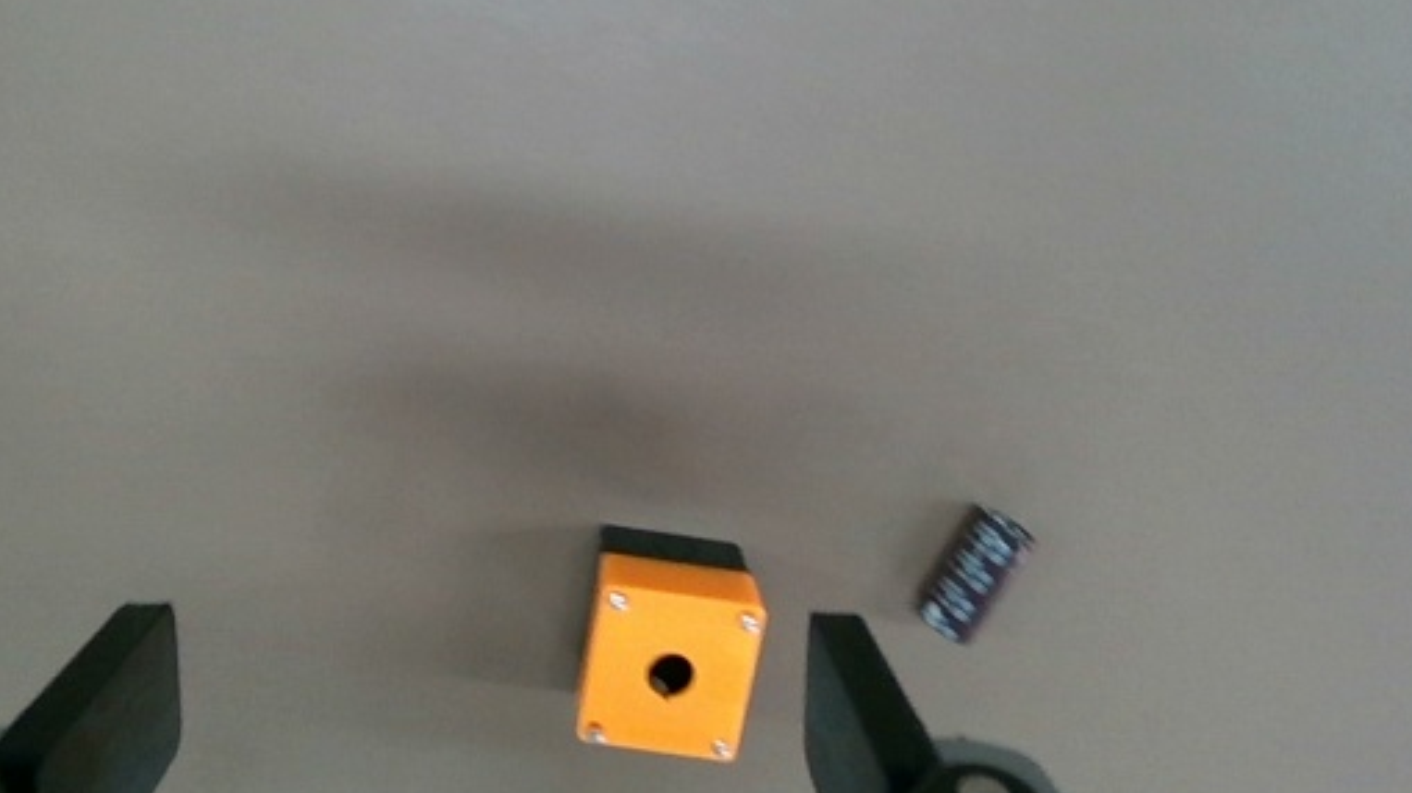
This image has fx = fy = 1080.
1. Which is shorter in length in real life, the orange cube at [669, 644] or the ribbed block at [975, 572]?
the ribbed block
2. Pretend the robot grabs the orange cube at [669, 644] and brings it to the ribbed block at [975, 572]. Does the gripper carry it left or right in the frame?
right
